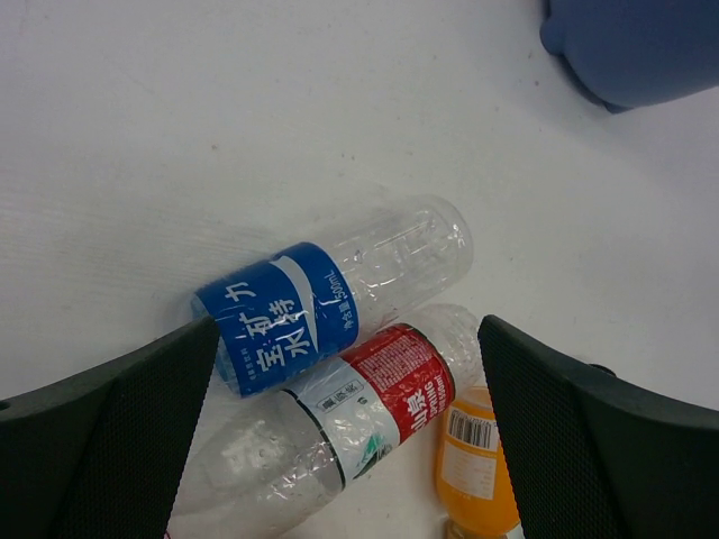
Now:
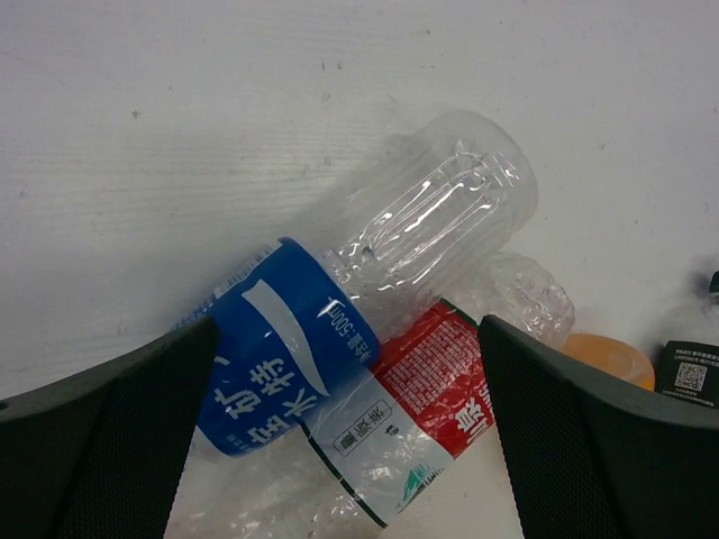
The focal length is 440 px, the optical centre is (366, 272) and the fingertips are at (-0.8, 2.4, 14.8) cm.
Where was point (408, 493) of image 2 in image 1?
[366, 456]
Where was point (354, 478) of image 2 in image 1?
[330, 431]
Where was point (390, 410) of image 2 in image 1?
[362, 386]
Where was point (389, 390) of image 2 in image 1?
[361, 373]
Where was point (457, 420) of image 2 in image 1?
[408, 404]
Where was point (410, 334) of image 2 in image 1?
[378, 341]
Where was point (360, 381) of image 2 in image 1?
[339, 366]
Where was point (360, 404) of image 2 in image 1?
[338, 381]
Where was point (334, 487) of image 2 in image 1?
[314, 435]
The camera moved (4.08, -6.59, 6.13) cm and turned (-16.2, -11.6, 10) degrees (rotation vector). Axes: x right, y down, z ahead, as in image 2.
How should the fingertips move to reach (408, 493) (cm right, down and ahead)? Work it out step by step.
Same point in image 1: (366, 456)
Lens distortion: small
Without the rotation = (366, 456) rotated by (16.2, 11.6, -10) degrees = (473, 315)
Parallax in y = 315 - 493 = -178 px
Pixels from centre = 315 - 272 = 43 px
Depth = (focal length × move down - pixels from centre × move ahead) / parallax = (440 × (-6.59) - 43 × 6.13) / (-178) = (-2899.6 - 263.59) / (-178) = -3163.19 / (-178) = 17.8 cm
Right of the camera = (x - centre x) × depth / focal length = (408 - 366) × 17.8 / 440 = 1.7 cm
Down from the camera = (y - centre y) × depth / focal length = (493 - 272) × 17.8 / 440 = 8.9 cm
From the fingertips = (right, down, depth) - fingertips = (1.7, 8.9, 17.8) - (-0.8, 2.4, 14.8) = (2.5, 6.5, 3.0) cm
Would the fingertips close on that exact spot? no
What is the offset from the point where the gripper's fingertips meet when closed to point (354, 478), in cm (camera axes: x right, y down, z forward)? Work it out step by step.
Same point in image 1: (330, 431)
Lens distortion: small
Without the rotation = (330, 431) rotated by (16.2, 11.6, -10) degrees = (435, 297)
Parallax in y = 297 - 478 = -181 px
Pixels from centre = 297 - 272 = 25 px
Depth = (focal length × move down - pixels from centre × move ahead) / parallax = (440 × (-6.59) - 25 × 6.13) / (-181) = (-2899.6 - 153.25) / (-181) = -3052.85 / (-181) = 16.9 cm
Right of the camera = (x - centre x) × depth / focal length = (354 - 366) × 16.9 / 440 = -0.5 cm
Down from the camera = (y - centre y) × depth / focal length = (478 - 272) × 16.9 / 440 = 7.9 cm
From the fingertips = (right, down, depth) - fingertips = (-0.5, 7.9, 16.9) - (-0.8, 2.4, 14.8) = (0.3, 5.5, 2.1) cm
Would the fingertips close on that exact spot? no
